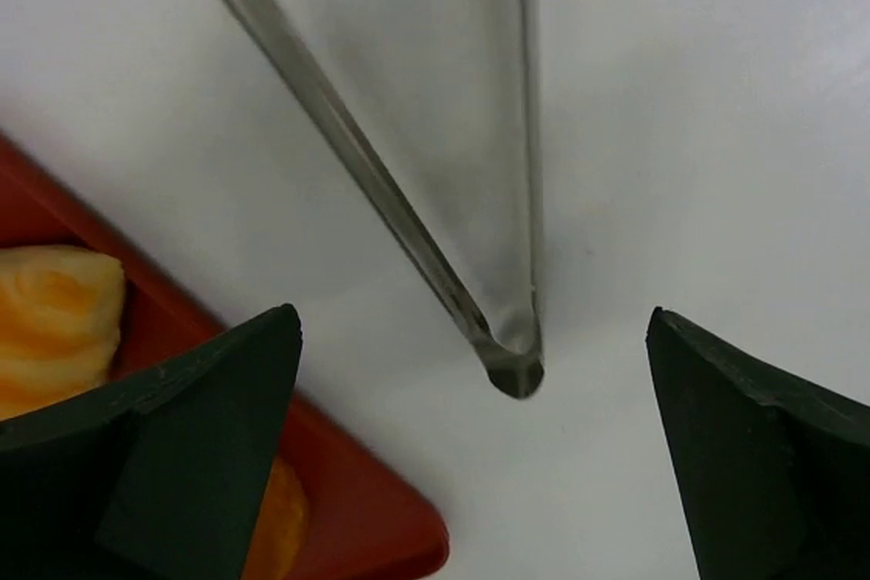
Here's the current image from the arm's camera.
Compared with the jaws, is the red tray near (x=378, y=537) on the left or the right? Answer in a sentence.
To bring the tool in line with the red tray near (x=378, y=537), nudge it left.
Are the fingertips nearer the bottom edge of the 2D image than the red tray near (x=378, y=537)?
No.
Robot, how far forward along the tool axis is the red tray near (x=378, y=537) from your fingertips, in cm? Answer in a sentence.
Along where the gripper points, the separation between its tips and the red tray near (x=378, y=537) is 0.5 cm.
